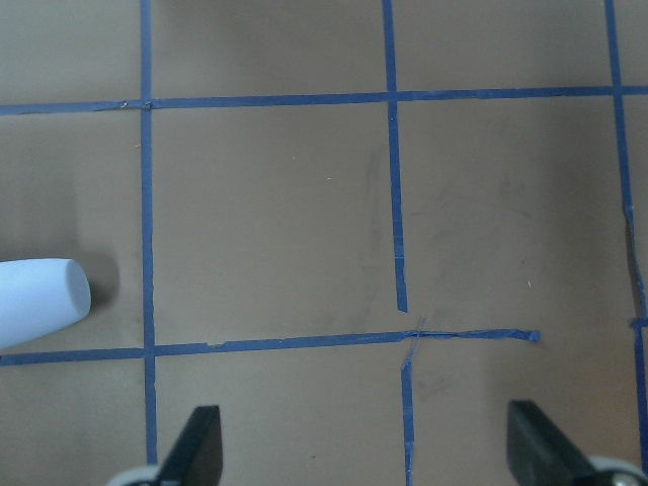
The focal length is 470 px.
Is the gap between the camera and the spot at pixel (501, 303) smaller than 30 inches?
Yes.
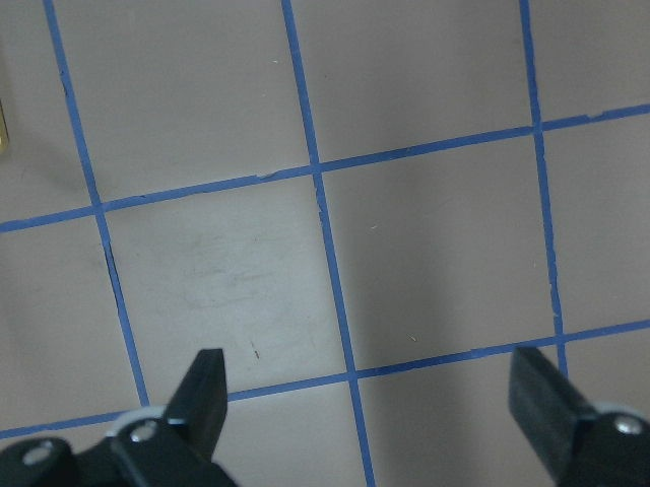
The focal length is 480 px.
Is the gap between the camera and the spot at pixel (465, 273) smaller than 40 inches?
Yes.
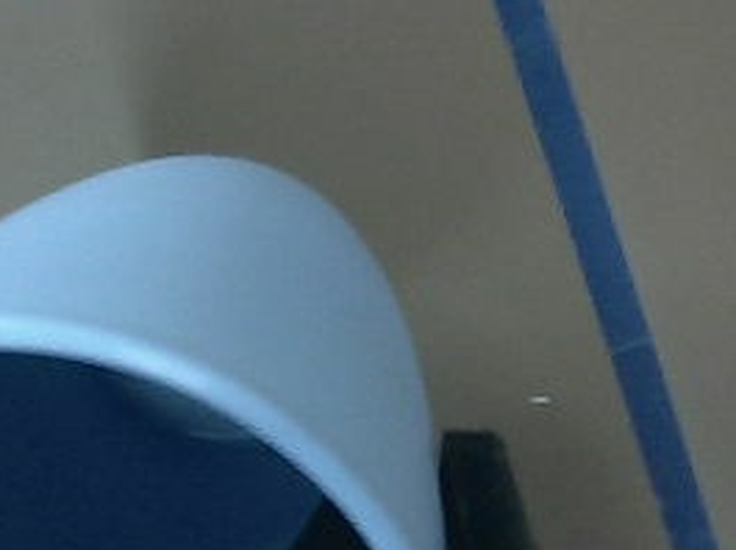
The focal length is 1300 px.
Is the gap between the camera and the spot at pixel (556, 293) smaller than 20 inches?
Yes.
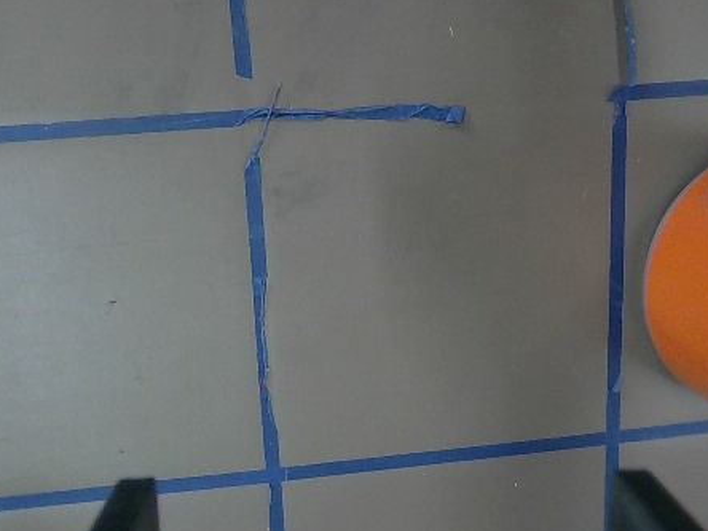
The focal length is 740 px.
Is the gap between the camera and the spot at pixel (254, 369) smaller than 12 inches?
No.
